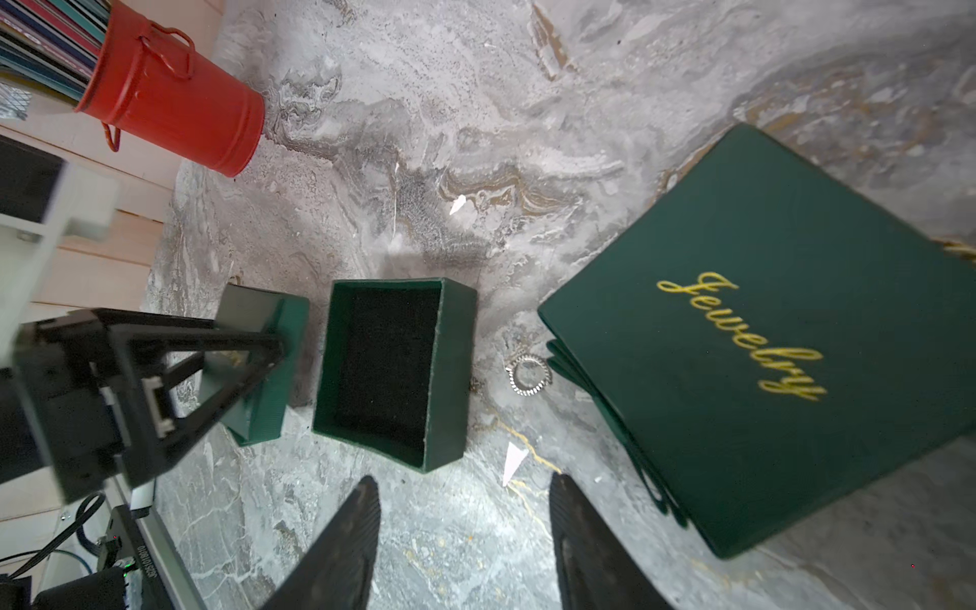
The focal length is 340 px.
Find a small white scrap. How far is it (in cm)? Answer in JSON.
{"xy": [516, 454], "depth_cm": 16.0}
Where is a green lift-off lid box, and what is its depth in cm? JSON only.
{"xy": [394, 384], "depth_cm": 18.9}
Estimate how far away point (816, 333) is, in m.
0.088
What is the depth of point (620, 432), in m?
0.109
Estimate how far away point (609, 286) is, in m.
0.117
